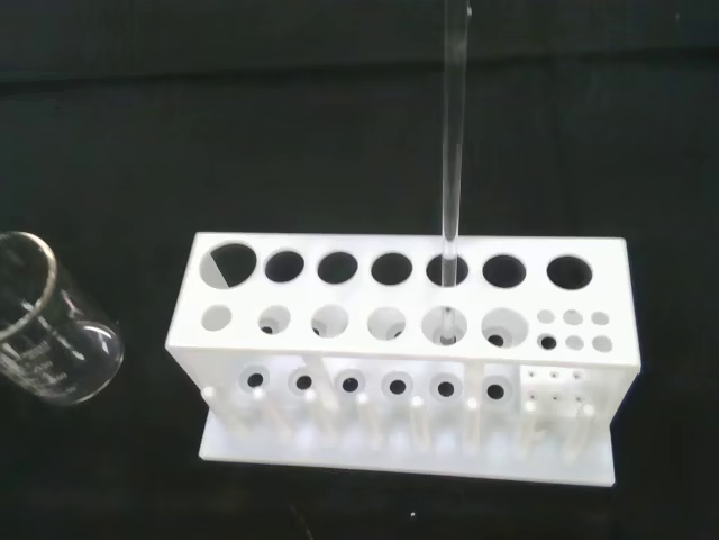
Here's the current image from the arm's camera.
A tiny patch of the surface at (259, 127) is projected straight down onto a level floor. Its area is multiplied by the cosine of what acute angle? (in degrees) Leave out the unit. 0
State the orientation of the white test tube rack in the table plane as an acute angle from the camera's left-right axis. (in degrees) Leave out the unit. 6
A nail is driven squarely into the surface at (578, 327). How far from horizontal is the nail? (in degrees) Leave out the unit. 89
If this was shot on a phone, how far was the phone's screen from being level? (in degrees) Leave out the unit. 33
